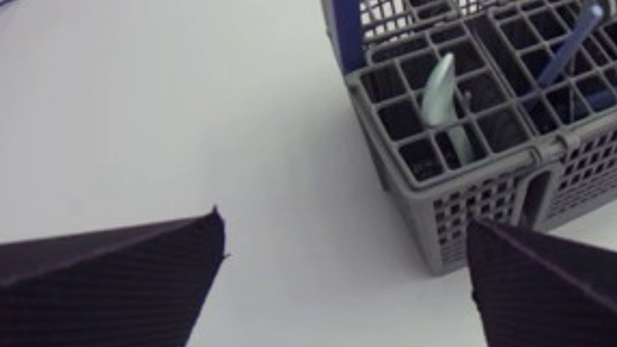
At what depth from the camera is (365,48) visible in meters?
0.198

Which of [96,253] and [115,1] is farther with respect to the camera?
[115,1]

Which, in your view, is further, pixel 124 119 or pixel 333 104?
pixel 124 119

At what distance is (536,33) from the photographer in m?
0.190

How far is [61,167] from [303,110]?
0.227 metres

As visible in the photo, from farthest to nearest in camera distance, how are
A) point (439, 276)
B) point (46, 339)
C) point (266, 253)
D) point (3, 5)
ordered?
point (3, 5), point (266, 253), point (439, 276), point (46, 339)

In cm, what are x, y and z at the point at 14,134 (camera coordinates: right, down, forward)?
(-30.8, -2.8, 44.3)

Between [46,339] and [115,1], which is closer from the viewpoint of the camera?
[46,339]

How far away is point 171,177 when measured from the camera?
0.358 meters

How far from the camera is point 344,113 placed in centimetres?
34.4

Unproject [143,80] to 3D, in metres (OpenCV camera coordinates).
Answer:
(-0.151, -0.079, 0.419)

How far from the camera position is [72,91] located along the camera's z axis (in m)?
0.444

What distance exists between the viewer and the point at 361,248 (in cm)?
29.3

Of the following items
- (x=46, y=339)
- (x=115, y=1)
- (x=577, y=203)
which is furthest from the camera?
(x=115, y=1)

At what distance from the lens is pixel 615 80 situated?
6.91 inches

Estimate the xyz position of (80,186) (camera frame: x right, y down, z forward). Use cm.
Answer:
(-19.2, 1.6, 38.1)

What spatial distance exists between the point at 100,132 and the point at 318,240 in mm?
227

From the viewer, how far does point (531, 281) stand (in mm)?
67

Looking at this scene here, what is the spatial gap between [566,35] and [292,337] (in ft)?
0.721

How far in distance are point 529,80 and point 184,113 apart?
0.279 m

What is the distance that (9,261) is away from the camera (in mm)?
57

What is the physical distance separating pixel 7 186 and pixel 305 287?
0.315m

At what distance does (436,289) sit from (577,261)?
0.714ft
